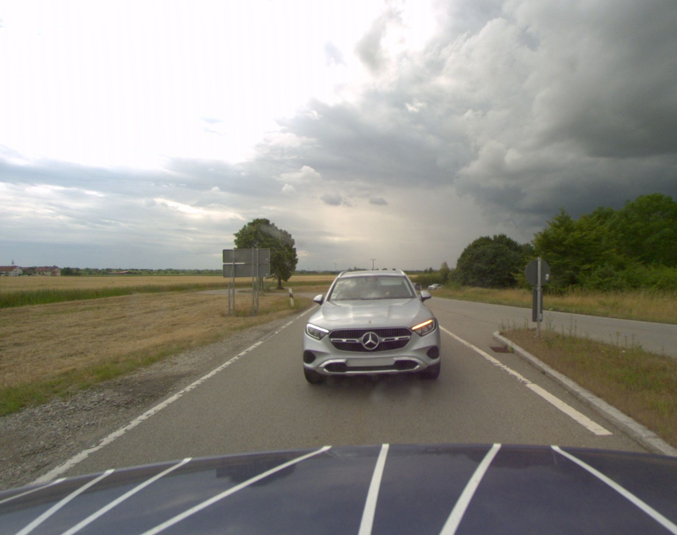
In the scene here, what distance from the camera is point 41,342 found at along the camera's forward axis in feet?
34.9

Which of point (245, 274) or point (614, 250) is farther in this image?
point (614, 250)

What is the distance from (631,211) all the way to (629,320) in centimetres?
2057

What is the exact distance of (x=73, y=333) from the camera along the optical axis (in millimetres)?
12015

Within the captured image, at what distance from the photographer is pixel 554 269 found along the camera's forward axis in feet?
76.8

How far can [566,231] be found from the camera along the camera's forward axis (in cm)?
2244

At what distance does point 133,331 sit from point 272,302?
9.79 m

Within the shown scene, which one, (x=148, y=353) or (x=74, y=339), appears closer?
(x=148, y=353)

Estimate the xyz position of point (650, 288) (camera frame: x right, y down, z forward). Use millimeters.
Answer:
(18860, 1249, 17325)

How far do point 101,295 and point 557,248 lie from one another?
35112mm

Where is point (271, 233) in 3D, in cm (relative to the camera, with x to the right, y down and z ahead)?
(-736, -387, 3992)

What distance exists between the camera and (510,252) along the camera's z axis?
132ft

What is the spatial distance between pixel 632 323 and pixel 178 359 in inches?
546

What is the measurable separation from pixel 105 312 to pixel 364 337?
1777cm

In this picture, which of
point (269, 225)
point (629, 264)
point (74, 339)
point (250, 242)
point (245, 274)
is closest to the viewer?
point (74, 339)

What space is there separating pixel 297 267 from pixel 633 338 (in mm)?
40776

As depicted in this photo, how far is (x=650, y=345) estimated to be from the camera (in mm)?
6539

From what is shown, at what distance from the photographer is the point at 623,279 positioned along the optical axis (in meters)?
18.7

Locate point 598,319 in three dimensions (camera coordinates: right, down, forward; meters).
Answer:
(10.01, 1.99, 11.29)

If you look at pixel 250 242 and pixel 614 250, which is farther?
pixel 250 242

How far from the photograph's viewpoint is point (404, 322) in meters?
4.41

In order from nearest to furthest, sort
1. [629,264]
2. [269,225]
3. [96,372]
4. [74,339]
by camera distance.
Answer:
[96,372], [74,339], [629,264], [269,225]

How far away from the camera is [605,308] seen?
533 inches
